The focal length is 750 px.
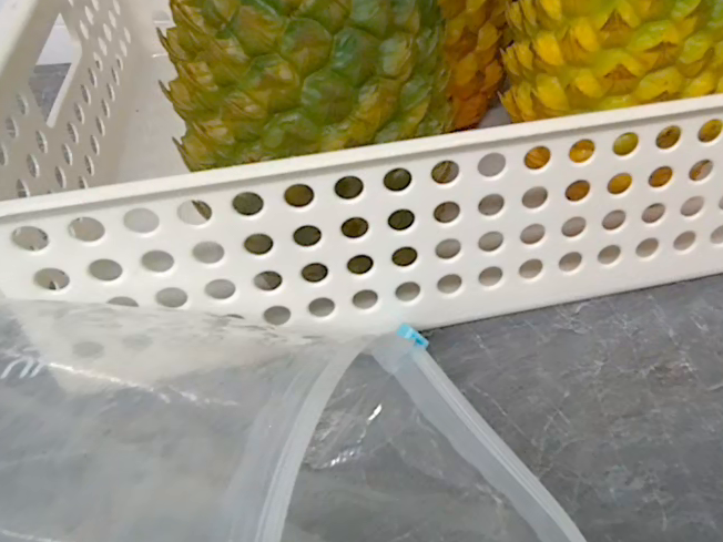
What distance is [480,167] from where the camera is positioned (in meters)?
0.23

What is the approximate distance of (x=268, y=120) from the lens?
0.24 m

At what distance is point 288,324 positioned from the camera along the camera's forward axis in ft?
0.86

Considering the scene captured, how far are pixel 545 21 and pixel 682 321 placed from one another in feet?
0.38

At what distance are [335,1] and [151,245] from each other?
86 millimetres

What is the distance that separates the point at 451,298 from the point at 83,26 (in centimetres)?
21.6

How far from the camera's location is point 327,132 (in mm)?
238

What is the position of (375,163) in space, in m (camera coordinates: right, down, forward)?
(0.006, -0.030, 0.217)

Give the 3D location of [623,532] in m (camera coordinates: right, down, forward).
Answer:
(0.077, 0.071, 0.210)

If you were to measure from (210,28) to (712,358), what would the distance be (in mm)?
196

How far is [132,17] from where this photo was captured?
16.75 inches

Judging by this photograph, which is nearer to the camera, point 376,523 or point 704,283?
point 376,523

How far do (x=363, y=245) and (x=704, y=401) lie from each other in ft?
0.41

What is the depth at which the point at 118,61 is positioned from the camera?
403 mm

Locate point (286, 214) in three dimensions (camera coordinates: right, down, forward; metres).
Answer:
(-0.021, -0.017, 0.231)

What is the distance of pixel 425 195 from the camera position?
23.2 cm

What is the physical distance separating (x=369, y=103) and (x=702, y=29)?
115 mm

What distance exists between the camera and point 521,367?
0.842ft

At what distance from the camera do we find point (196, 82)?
0.785 feet
